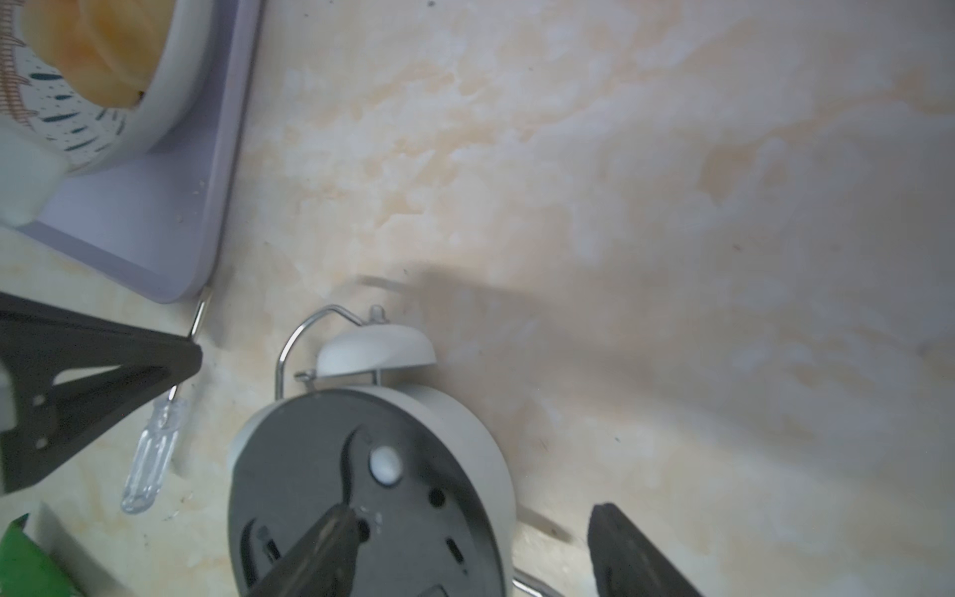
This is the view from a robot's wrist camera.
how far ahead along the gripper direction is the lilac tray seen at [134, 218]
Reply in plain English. To be level with the lilac tray seen at [134, 218], the gripper must still advance 170 millimetres.
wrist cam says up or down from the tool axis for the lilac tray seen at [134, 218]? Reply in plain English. Pointing the TCP at the lilac tray seen at [134, 218] means moving it in the image up.
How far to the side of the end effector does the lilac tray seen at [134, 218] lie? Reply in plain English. Seen from the wrist camera, the lilac tray seen at [134, 218] is offset from the fingertips by 236 millimetres left.
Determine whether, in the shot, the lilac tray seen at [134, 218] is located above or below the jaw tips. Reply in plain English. The lilac tray seen at [134, 218] appears above the jaw tips in the shot.
